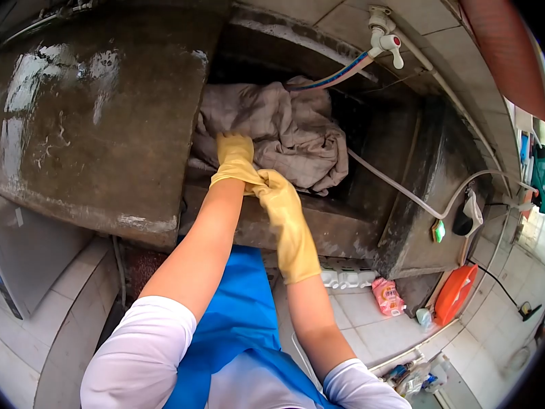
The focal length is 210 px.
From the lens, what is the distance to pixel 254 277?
2.169 ft

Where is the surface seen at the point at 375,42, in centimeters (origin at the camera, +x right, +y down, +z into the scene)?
(18.3, -26.9, 24.5)

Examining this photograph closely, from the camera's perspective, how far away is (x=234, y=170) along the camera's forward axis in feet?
1.228

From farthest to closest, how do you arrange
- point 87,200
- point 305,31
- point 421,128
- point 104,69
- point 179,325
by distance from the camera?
1. point 421,128
2. point 305,31
3. point 87,200
4. point 104,69
5. point 179,325

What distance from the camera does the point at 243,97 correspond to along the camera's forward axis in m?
0.589

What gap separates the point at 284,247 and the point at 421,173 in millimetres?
490

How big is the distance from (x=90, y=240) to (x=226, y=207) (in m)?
1.118

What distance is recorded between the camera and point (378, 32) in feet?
0.775

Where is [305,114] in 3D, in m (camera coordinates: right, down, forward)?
(0.114, -0.301, 0.659)

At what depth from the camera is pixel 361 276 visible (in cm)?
134.5

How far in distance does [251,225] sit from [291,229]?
0.188m

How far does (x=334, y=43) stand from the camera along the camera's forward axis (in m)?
0.407

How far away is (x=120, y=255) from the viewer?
42.50 inches

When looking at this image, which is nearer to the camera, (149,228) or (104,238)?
(149,228)

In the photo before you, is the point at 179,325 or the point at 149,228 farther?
the point at 149,228

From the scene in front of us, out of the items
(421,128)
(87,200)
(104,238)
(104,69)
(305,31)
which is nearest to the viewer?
(104,69)

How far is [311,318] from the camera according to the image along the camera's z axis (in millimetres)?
320

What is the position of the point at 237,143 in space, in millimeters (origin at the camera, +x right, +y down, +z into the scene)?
(-81, -143, 469)

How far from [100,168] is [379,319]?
4.894 feet

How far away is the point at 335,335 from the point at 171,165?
17.36 inches

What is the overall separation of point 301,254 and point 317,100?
530 mm

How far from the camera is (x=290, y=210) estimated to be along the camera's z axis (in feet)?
1.272

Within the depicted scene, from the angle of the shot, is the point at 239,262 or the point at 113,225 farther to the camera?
the point at 239,262
